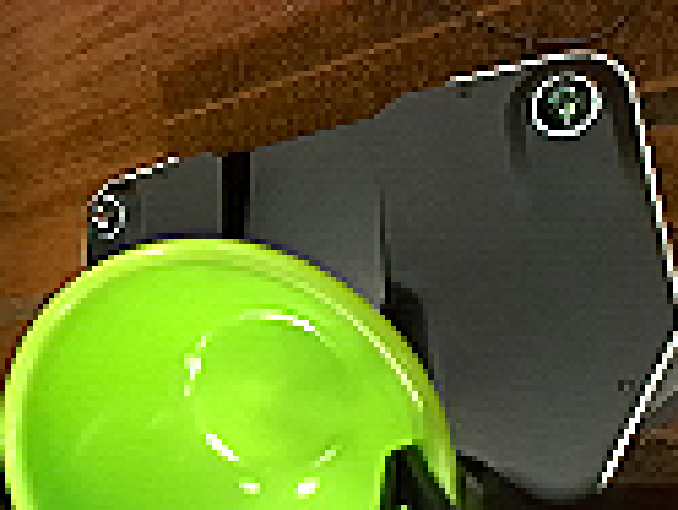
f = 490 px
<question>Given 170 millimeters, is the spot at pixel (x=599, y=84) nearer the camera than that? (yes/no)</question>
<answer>no</answer>
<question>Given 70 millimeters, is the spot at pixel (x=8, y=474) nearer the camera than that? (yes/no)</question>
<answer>no</answer>
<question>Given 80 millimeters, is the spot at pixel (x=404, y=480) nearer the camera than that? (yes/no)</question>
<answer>no</answer>
